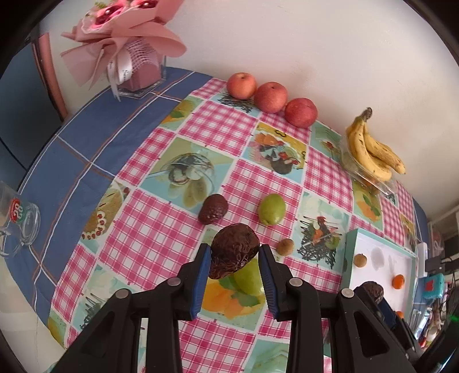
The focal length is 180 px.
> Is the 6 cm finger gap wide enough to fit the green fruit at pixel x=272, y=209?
yes
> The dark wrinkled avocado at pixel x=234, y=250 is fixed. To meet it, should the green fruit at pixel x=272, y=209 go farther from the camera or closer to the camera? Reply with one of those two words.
closer
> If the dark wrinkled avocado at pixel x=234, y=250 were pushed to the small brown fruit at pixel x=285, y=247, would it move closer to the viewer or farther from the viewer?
farther
